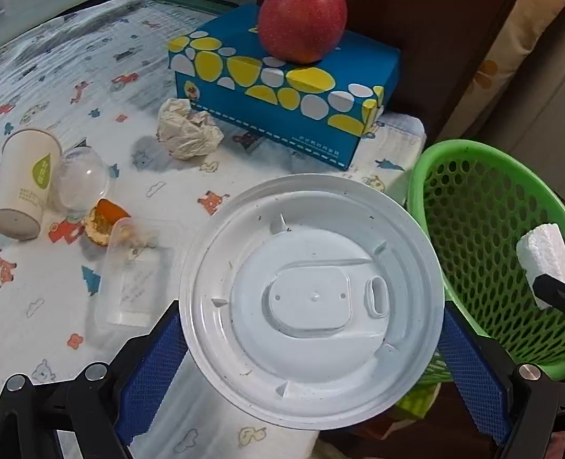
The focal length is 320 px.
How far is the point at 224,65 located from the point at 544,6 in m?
0.61

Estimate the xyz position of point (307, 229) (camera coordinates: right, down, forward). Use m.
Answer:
(0.010, 0.000, 0.131)

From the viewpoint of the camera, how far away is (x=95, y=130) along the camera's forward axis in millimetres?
314

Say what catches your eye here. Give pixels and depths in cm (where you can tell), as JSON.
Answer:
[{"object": "white round plastic lid", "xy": [311, 302], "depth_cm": 11.6}, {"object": "clear dome lid", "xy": [79, 181]}, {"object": "green basket", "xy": [447, 170], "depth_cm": 32.5}, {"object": "red apple", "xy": [302, 20], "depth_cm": 22.8}, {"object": "blue tissue box", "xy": [286, 82], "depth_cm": 26.3}]

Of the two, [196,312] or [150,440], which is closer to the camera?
[196,312]

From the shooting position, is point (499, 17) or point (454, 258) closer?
point (499, 17)

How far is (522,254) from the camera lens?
19.3 cm

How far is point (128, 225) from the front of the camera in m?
0.24

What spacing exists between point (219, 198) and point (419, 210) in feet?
0.56

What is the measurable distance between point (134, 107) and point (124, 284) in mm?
226

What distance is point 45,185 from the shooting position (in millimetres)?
230

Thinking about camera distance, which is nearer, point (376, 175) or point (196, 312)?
point (196, 312)

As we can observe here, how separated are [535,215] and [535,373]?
36.8cm

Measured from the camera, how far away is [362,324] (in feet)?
0.37

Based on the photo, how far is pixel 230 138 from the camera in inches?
13.06

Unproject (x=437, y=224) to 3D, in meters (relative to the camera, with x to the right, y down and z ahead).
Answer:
(0.213, -0.006, 0.408)

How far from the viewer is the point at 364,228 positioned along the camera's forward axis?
0.13 metres

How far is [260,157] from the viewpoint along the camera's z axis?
1.048 ft
